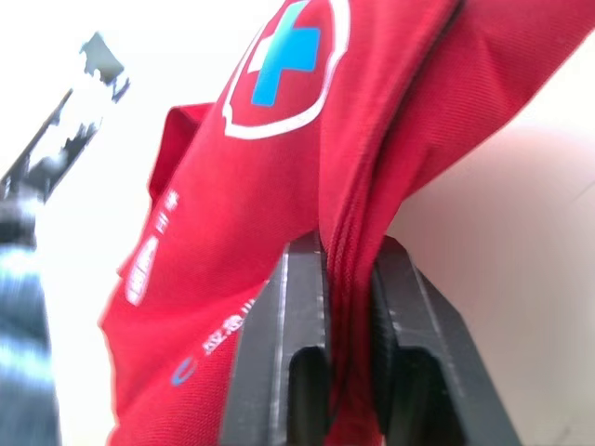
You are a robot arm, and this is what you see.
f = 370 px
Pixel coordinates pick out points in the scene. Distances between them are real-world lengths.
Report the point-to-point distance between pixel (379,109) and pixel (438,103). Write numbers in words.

one centimetre

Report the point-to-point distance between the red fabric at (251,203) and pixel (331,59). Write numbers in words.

five centimetres

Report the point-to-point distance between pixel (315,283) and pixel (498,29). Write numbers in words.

six centimetres

